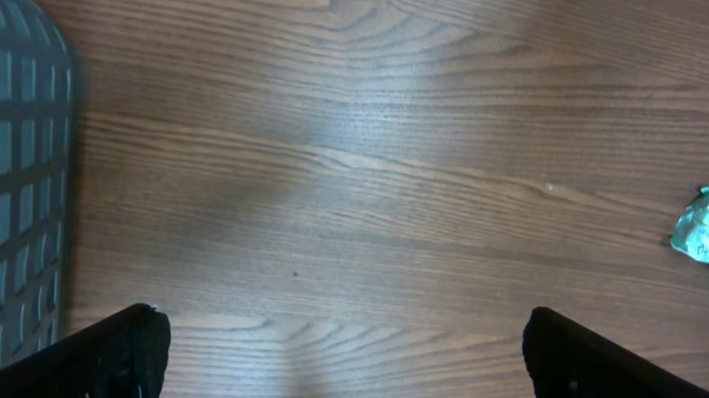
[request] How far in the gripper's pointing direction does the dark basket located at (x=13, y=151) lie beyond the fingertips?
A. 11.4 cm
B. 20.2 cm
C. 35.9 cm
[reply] A
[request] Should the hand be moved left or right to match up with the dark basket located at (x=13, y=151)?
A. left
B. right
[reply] A
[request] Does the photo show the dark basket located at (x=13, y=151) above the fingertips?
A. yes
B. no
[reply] A
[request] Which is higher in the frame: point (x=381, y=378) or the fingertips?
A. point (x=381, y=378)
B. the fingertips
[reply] B
